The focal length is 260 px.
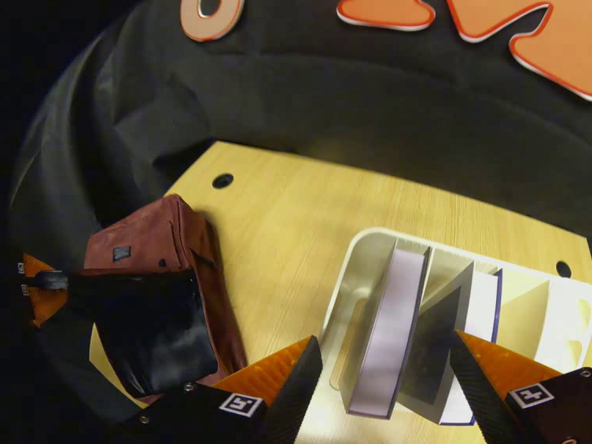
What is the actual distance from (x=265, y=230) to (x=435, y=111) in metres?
0.371

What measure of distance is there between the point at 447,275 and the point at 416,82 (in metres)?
0.291

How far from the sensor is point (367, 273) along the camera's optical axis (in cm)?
32.8

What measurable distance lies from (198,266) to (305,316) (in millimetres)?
187

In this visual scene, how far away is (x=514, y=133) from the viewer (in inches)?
9.52

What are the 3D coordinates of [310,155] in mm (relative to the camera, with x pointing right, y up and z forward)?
(26, 171, 560)

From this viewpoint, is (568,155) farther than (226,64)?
No

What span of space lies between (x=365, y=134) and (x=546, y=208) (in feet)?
1.418

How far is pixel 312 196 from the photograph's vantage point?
516mm

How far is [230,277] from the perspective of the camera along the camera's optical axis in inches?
17.12

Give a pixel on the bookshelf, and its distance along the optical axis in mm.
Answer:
[563, 313], 146 mm

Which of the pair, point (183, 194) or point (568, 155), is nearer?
point (568, 155)

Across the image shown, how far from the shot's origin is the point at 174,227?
1.230 ft

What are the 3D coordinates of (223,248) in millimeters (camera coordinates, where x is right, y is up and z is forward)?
(-141, -55, 471)

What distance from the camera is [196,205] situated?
1.794 ft

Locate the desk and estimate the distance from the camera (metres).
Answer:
(280, 218), 0.493 metres

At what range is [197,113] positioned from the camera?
0.515 m

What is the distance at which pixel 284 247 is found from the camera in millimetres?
455

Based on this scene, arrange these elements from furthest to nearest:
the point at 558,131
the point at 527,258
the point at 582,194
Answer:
the point at 527,258 > the point at 582,194 > the point at 558,131
